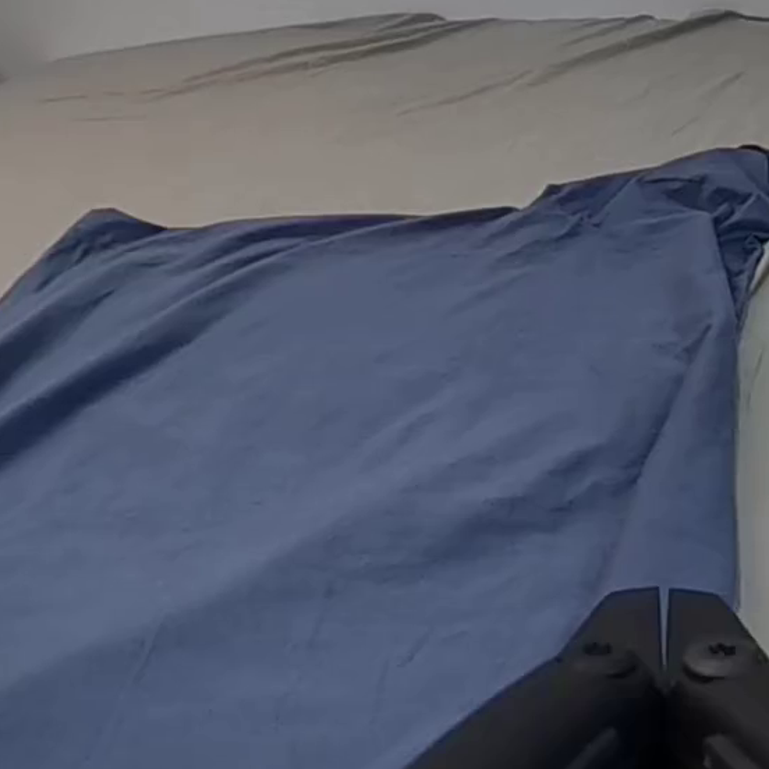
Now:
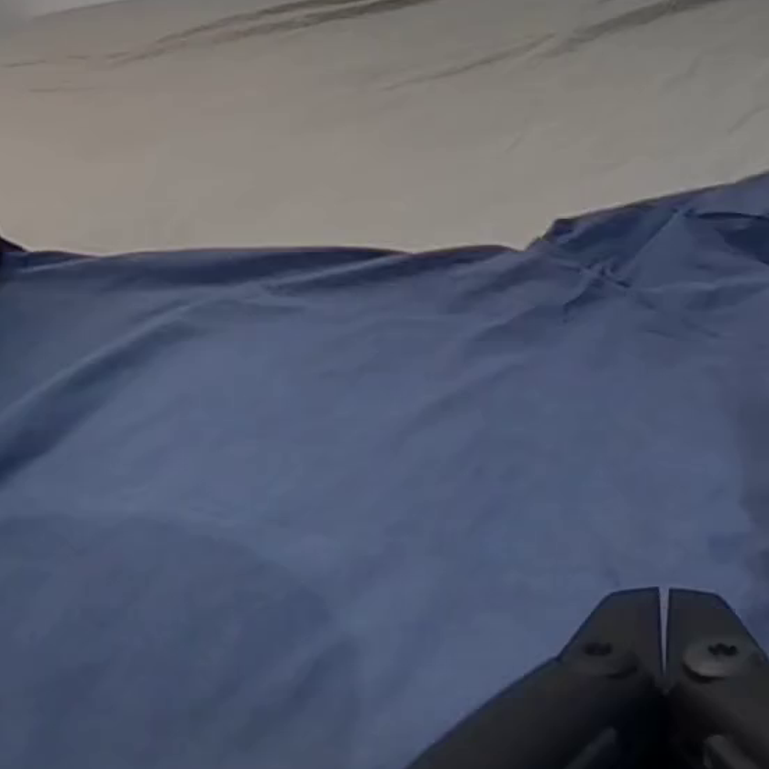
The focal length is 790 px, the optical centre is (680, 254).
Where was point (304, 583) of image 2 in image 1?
[395, 390]
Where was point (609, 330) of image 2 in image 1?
[586, 253]
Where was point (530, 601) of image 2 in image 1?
[542, 387]
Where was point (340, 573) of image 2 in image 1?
[419, 383]
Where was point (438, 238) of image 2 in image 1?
[459, 208]
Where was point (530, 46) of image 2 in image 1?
[512, 78]
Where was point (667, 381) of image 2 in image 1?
[625, 278]
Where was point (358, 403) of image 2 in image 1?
[418, 299]
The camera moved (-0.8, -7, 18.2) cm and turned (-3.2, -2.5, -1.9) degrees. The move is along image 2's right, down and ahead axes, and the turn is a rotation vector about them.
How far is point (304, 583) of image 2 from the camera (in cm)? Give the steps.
Match in image 1: (395, 390)
Lens distortion: too large to triangulate
Depth by eye ≈ 24.7 cm
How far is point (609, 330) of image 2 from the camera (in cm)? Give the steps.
Match in image 1: (586, 253)
Lens distortion: small
Without the rotation = (586, 253) rotated by (3.2, 2.5, 1.9) degrees = (621, 206)
Shift in y = 206 - 330 = -124 px
Pixels from centre = 206 - 254 = -48 px
Depth = (focal length · move down - pixels from centre · move ahead) / shift = (790 · (-7) - (-48) · 18.2) / (-124) = (-5530 - (-873.6)) / (-124) = -4656.4 / (-124) = 37.6 cm
